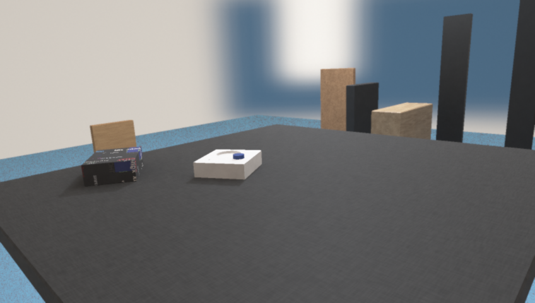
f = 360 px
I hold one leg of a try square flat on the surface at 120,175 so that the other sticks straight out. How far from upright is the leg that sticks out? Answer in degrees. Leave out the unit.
90
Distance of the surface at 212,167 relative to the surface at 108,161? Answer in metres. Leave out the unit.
0.189
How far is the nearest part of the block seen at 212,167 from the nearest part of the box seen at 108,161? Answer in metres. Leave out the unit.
0.106
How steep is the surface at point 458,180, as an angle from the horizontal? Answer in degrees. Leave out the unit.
0
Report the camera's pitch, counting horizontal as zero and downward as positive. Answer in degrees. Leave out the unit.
13
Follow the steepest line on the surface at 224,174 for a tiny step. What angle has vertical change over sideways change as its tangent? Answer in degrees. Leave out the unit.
90
